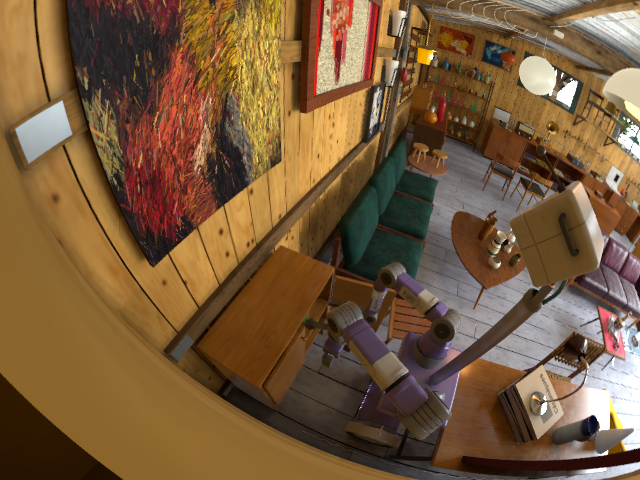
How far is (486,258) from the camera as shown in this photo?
2047 millimetres

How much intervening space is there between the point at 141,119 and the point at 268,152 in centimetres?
58.1

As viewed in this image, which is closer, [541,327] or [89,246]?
[89,246]

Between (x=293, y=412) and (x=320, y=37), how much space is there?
7.159ft

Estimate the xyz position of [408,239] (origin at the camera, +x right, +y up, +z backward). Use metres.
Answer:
(0.730, 0.004, -2.027)

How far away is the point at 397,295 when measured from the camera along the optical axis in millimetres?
1715

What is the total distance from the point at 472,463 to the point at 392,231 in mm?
1838

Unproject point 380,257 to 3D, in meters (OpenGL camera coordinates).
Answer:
(0.452, -0.131, -1.876)

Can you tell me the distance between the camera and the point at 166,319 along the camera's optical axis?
85.1cm

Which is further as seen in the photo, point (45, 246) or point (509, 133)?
point (509, 133)

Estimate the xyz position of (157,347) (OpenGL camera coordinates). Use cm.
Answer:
(-64.0, -42.3, -80.5)

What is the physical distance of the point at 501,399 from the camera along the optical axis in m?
0.85

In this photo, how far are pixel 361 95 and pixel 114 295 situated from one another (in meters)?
2.13

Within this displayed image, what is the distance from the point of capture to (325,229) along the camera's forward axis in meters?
2.33

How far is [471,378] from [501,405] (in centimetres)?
23.5

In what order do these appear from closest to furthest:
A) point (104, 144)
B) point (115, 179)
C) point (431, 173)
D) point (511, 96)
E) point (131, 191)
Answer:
1. point (104, 144)
2. point (115, 179)
3. point (131, 191)
4. point (431, 173)
5. point (511, 96)

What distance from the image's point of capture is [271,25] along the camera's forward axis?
2.133 ft

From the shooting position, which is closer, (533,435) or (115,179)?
(115,179)

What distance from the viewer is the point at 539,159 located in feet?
14.47

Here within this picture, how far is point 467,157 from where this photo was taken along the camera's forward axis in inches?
184.26

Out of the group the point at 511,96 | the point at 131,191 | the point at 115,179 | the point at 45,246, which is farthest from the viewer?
the point at 511,96

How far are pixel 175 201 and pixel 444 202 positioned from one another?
3.48m

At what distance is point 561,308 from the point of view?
2.04 m
